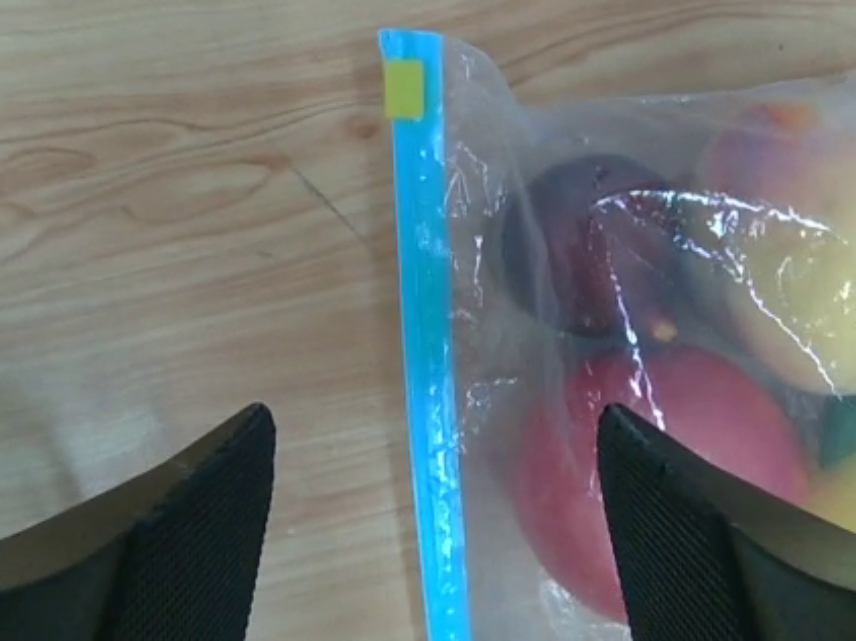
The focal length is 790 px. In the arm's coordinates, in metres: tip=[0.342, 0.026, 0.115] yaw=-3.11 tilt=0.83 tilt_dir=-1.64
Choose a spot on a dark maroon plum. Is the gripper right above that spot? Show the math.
Dark maroon plum: at (587, 264)
Where the gripper would land: (411, 390)
Offset right in the image ≈ 0.044 m
Offset up in the image ≈ 0.034 m
Image right, in the arm's axes = (cos(yaw), sin(yaw)) = (cos(-3.11), sin(-3.11)) = (-1.000, -0.032)
Image up, in the arm's axes = (-sin(yaw), cos(yaw)) = (0.032, -1.000)
Move = offset right * image right + offset up * image up = 0.044 * (-1.000, -0.032) + 0.034 * (0.032, -1.000) = (-0.043, -0.035) m
Target = tip + move = (0.342, 0.026) + (-0.043, -0.035) = (0.299, -0.009) m
Distance to move = sqrt((-0.043)^2 + (-0.035)^2) = 0.055 m
Lined up (within 0.02 m)? 0.055 >= 0.02, so no
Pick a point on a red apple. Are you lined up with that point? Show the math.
Red apple: at (686, 388)
Where the gripper would land: (411, 390)
Offset right in the image ≈ 0.068 m
Offset up in the image ≈ 0.003 m
Image right, in the arm's axes = (cos(yaw), sin(yaw)) = (cos(-3.11), sin(-3.11)) = (-1.000, -0.032)
Image up, in the arm's axes = (-sin(yaw), cos(yaw)) = (0.032, -1.000)
Move = offset right * image right + offset up * image up = 0.068 * (-1.000, -0.032) + 0.003 * (0.032, -1.000) = (-0.068, -0.005) m
Target = tip + move = (0.342, 0.026) + (-0.068, -0.005) = (0.274, 0.021) m
Distance to move = sqrt((-0.068)^2 + (-0.005)^2) = 0.068 m
Lined up (within 0.02 m)? 0.068 >= 0.02, so no
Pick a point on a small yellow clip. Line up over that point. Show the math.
Small yellow clip: at (402, 74)
Where the gripper would land: (411, 390)
Offset right in the image ≈ -0.002 m
Offset up in the image ≈ 0.081 m
Image right, in the arm's axes = (cos(yaw), sin(yaw)) = (cos(-3.11), sin(-3.11)) = (-1.000, -0.032)
Image up, in the arm's axes = (-sin(yaw), cos(yaw)) = (0.032, -1.000)
Move = offset right * image right + offset up * image up = -0.002 * (-1.000, -0.032) + 0.081 * (0.032, -1.000) = (0.005, -0.081) m
Target = tip + move = (0.342, 0.026) + (0.005, -0.081) = (0.347, -0.055) m
Distance to move = sqrt(0.005^2 + (-0.081)^2) = 0.081 m
Already lined up (within 0.02 m)? 0.081 >= 0.02, so no
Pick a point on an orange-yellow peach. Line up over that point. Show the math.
Orange-yellow peach: at (844, 226)
Where the gripper would land: (411, 390)
Offset right in the image ≈ 0.097 m
Offset up in the image ≈ 0.042 m
Image right, in the arm's axes = (cos(yaw), sin(yaw)) = (cos(-3.11), sin(-3.11)) = (-1.000, -0.032)
Image up, in the arm's axes = (-sin(yaw), cos(yaw)) = (0.032, -1.000)
Move = offset right * image right + offset up * image up = 0.097 * (-1.000, -0.032) + 0.042 * (0.032, -1.000) = (-0.096, -0.045) m
Target = tip + move = (0.342, 0.026) + (-0.096, -0.045) = (0.246, -0.019) m
Distance to move = sqrt((-0.096)^2 + (-0.045)^2) = 0.106 m
Already lined up (within 0.02 m)? 0.106 >= 0.02, so no
